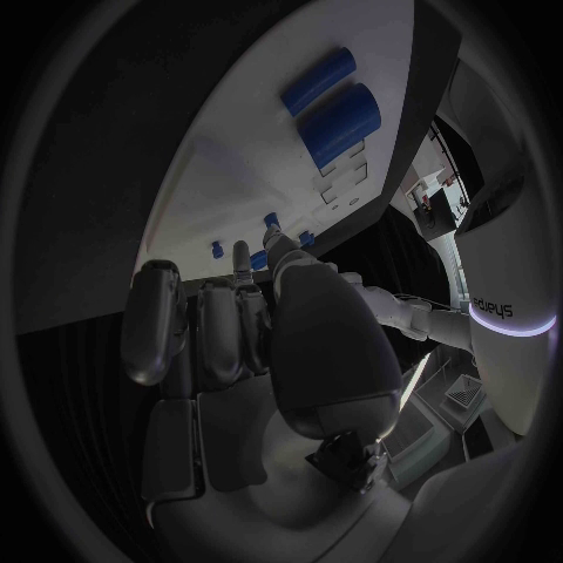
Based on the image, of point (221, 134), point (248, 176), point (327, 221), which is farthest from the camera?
point (327, 221)

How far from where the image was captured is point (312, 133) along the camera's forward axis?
0.297ft

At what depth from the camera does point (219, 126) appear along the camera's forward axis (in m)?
0.077

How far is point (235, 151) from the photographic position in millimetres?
100

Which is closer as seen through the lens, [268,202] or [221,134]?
[221,134]

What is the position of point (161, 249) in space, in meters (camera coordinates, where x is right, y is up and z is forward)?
(-0.116, 0.025, 0.133)

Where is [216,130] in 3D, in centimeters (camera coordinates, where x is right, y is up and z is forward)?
(-3.8, 7.6, 7.8)

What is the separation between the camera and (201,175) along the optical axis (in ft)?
0.300

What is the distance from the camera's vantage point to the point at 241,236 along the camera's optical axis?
200 mm

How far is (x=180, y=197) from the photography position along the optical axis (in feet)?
0.319

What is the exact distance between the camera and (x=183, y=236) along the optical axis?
5.42 inches

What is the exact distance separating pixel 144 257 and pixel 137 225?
0.047 m

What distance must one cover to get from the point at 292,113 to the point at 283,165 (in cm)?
6.1

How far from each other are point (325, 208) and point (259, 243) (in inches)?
4.91

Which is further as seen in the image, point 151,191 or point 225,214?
point 225,214

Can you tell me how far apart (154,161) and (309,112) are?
0.114 m

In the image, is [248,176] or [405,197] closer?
[248,176]

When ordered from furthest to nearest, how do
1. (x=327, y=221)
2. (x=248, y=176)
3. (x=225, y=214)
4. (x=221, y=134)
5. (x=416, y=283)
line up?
(x=416, y=283) → (x=327, y=221) → (x=225, y=214) → (x=248, y=176) → (x=221, y=134)

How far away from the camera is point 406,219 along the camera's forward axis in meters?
1.248

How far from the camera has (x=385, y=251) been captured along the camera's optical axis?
1.262m

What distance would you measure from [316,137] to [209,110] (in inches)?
2.77

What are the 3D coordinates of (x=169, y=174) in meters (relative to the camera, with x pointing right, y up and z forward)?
(-0.079, 0.063, 0.090)

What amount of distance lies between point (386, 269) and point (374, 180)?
1314 millimetres
